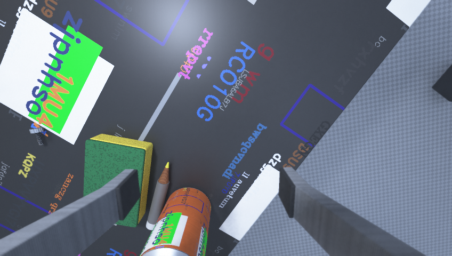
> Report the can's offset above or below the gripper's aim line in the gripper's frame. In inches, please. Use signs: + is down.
+3.5
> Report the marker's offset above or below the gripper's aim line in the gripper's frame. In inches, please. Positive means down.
+3.9
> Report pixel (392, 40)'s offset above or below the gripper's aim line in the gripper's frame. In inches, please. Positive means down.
-4.4
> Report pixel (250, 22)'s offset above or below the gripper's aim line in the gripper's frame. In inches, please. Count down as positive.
-5.2
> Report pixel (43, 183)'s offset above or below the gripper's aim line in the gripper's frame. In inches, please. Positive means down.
+3.4
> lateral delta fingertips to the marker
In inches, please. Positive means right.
-3.3
